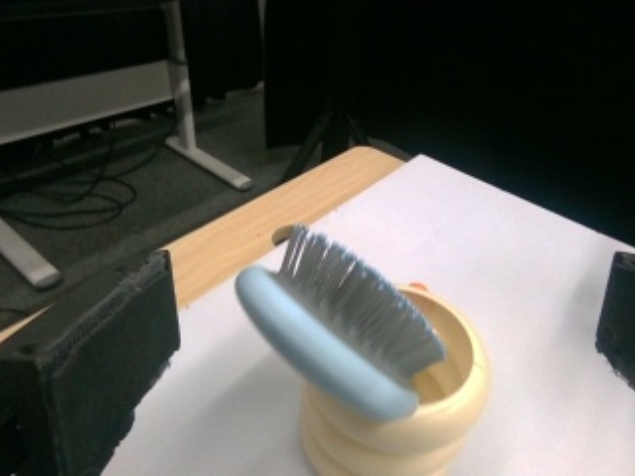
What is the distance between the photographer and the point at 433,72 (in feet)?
3.55

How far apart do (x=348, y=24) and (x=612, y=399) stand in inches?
48.67

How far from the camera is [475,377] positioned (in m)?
0.21

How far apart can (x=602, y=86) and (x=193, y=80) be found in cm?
183.9

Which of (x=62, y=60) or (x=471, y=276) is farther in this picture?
(x=62, y=60)

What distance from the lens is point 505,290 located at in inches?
15.93

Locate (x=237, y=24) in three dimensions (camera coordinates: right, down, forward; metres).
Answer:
(-0.389, -1.044, 2.135)

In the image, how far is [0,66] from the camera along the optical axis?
1351mm

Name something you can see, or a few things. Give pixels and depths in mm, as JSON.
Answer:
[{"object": "pale blue plastic hairbrush", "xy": [326, 348], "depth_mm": 116}]

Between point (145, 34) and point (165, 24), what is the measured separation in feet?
0.26

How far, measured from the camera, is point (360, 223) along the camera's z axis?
1.549 ft

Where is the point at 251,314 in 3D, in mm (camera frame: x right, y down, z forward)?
(-19, 22, 127)

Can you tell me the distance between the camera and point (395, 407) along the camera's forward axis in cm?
12.8

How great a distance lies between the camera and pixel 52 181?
1634mm

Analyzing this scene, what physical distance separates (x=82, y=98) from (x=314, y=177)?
4.063ft

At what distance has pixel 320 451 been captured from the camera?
24.8cm

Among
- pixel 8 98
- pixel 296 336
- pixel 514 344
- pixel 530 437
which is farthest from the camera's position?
pixel 8 98

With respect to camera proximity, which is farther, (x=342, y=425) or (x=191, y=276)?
(x=191, y=276)
